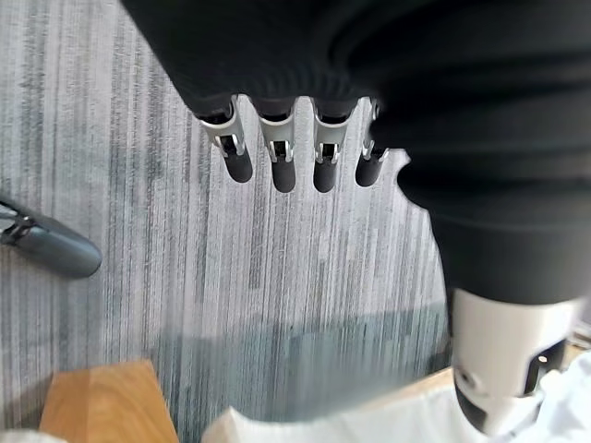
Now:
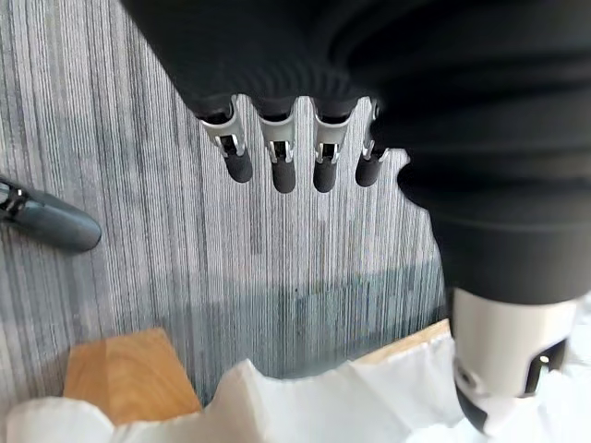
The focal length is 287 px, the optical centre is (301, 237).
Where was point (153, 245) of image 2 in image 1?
[152, 274]
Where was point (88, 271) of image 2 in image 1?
[82, 298]
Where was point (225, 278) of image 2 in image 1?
[220, 311]
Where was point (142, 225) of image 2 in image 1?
[143, 255]
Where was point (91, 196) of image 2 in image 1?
[97, 224]
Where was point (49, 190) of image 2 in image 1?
[56, 217]
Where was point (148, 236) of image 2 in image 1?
[147, 266]
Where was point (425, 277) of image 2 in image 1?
[423, 321]
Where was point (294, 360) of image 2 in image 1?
[283, 403]
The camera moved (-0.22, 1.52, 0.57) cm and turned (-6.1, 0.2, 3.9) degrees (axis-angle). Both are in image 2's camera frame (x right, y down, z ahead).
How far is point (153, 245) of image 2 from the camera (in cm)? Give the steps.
In image 1: (152, 274)
Lens distortion: small
Without the rotation = (152, 274) rotated by (6.1, -0.2, -3.9) degrees = (154, 253)
Shift in y = 253 - 245 = 8 px, too small to triangulate
Estimated depth: about 50.8 cm
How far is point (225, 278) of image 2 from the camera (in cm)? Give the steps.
In image 1: (220, 311)
Lens distortion: small
Without the rotation = (220, 311) rotated by (6.1, -0.2, -3.9) degrees = (225, 284)
Shift in y = 284 - 278 = 6 px, too small to triangulate
Estimated depth: about 59.5 cm
